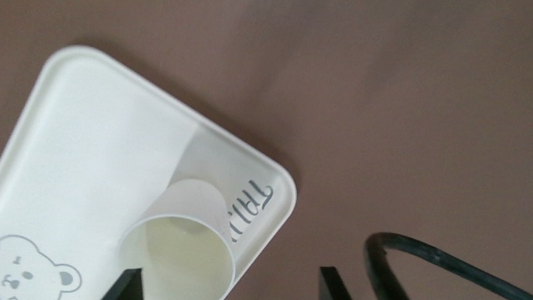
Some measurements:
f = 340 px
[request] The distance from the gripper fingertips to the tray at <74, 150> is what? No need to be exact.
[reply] 19 cm.
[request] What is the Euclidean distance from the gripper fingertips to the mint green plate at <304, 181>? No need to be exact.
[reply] I can't spot any mint green plate.
